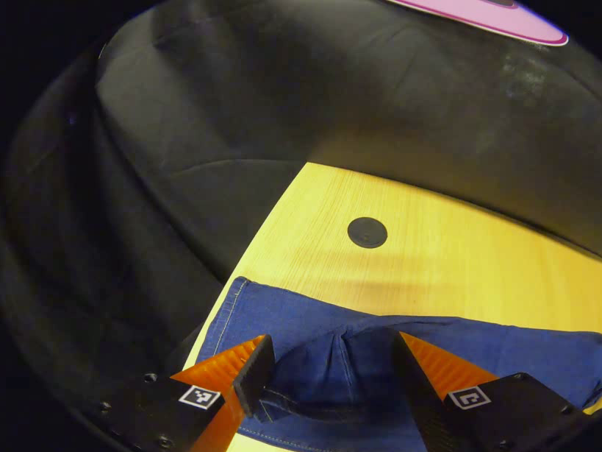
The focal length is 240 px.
real distance the jeans seen at (380,360) to the yellow table seen at (453,255): 17.7 cm.
line length point (491,305) to point (150,230): 65.3 cm.
point (287,238)–point (177,230) distance: 39.1 cm.
distance between point (162,146) and point (225,155): 13.4 cm.
